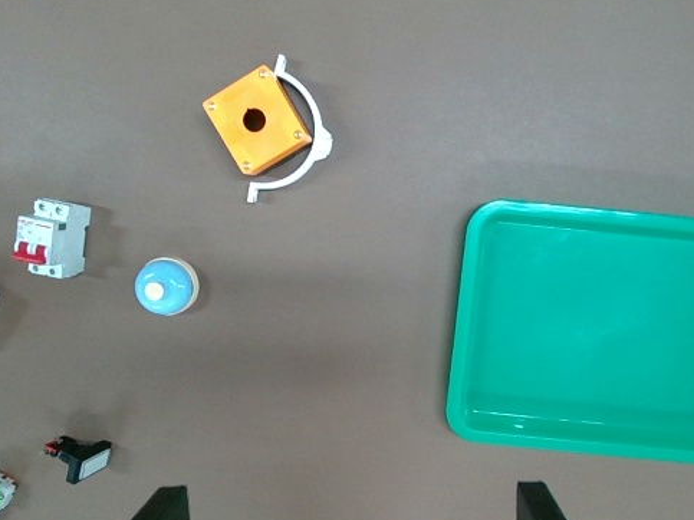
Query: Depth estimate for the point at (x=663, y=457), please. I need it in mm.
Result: 569 millimetres
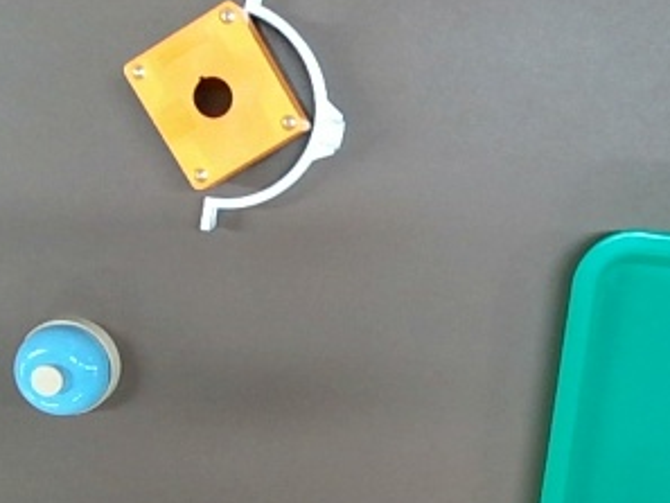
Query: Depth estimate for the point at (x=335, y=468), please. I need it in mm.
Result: 583 millimetres
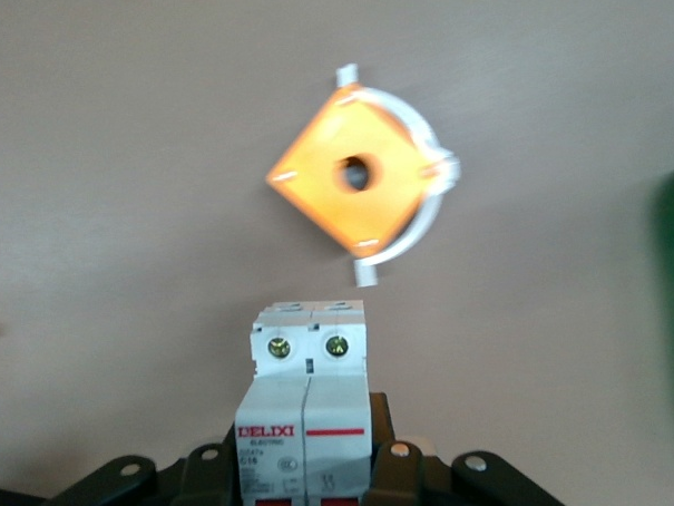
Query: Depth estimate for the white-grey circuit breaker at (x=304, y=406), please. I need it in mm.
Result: 117 millimetres
